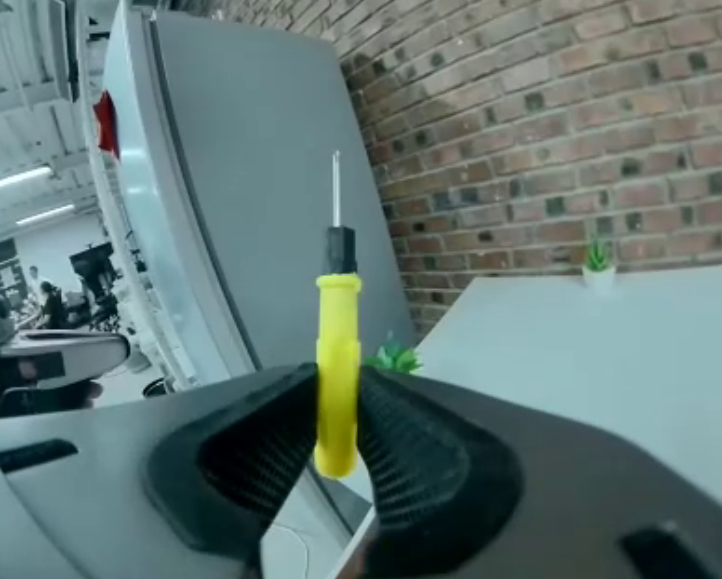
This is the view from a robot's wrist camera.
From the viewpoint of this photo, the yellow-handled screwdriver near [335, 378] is 11.6cm away.
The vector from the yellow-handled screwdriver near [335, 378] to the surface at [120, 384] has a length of 326.2cm.
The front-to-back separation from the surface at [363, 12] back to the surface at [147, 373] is 182.2cm.
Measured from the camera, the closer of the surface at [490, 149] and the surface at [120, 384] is the surface at [490, 149].
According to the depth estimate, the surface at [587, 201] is 49.8cm from the camera.
